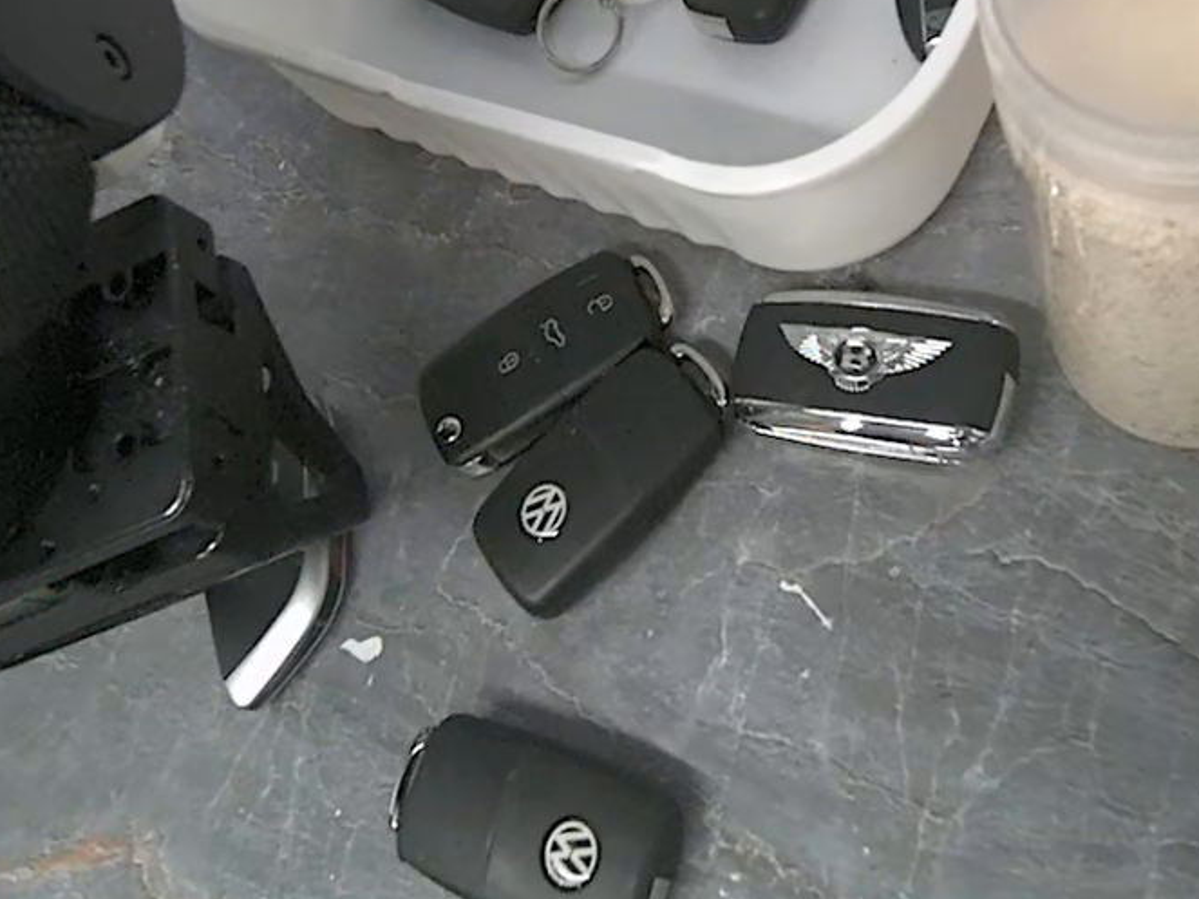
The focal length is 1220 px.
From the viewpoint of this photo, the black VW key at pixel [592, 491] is 0.290 m away.
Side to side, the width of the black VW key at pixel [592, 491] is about 0.034 m.
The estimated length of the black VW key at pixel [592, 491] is 0.067 m.
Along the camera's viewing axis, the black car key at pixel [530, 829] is 0.260 m out.
